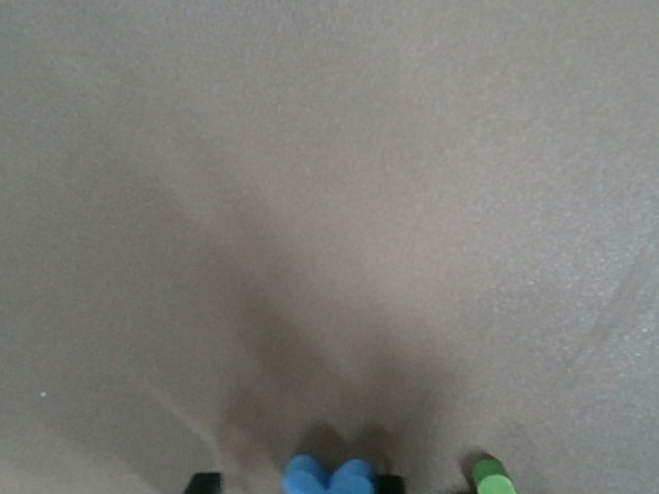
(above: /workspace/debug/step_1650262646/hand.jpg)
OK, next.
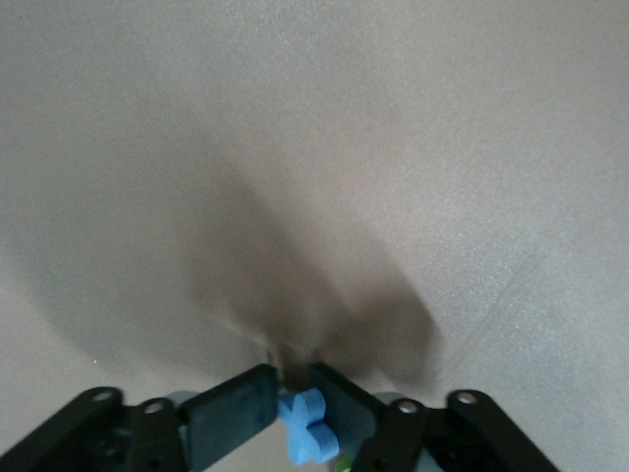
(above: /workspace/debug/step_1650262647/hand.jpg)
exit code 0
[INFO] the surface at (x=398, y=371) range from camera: 14.1 cm
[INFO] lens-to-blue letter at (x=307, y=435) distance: 12.6 cm
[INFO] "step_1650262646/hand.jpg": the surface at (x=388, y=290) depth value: 14.5 cm
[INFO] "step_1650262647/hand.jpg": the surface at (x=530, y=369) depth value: 13.7 cm
